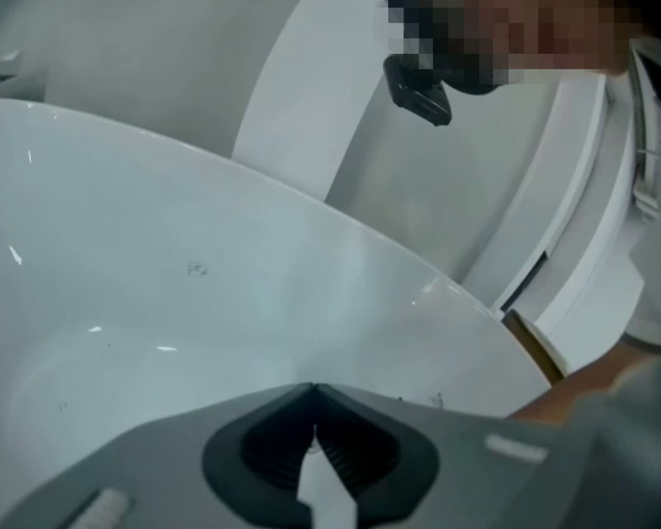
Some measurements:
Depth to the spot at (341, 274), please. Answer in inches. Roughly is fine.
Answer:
That's 16 in.
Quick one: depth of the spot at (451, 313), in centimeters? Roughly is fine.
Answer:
Roughly 40 cm.
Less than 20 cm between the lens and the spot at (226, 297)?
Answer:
No.
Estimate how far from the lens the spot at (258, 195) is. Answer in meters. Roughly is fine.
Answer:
Somewhere near 0.31 m.
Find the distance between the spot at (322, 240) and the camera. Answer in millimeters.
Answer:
Close to 368 mm.
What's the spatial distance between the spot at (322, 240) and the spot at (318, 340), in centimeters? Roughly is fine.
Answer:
The distance is about 25 cm.
